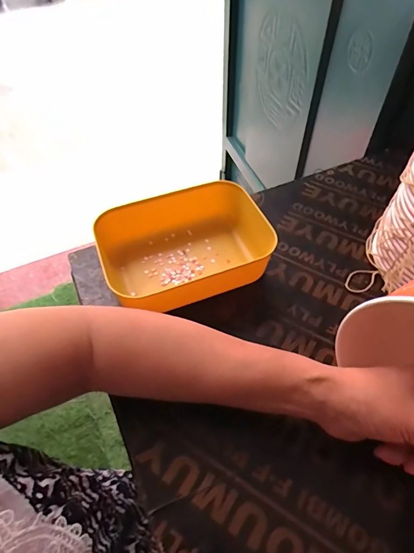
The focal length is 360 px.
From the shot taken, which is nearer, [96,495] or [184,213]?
[96,495]

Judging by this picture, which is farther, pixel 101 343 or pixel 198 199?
pixel 198 199

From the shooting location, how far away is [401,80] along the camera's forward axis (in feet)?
1.759

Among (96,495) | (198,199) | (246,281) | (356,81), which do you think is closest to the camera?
(96,495)

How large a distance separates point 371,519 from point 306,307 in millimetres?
203

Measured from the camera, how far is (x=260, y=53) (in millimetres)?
954

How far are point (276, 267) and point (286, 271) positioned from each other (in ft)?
0.043

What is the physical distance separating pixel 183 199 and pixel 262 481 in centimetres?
32.2

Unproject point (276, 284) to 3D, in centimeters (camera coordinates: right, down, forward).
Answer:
(8.5, 1.0, 43.4)

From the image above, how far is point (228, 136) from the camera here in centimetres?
133.6

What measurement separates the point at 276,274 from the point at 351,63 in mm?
479

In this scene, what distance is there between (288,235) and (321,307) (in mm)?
119

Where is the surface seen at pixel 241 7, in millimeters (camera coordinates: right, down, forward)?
(98, -760, 1011)

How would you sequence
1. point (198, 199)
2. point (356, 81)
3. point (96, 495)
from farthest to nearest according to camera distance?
point (356, 81) > point (198, 199) > point (96, 495)

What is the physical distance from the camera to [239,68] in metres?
1.157

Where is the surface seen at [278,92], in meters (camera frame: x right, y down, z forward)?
(0.181, -0.461, 0.895)

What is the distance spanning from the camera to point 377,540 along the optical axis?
27.7 cm

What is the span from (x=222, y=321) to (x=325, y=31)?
0.606m

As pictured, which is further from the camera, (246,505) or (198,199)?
(198,199)

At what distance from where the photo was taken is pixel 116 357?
0.960ft

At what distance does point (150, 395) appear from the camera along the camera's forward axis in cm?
32.2

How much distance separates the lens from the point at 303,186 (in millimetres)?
546

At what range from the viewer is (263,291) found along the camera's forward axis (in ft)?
1.403
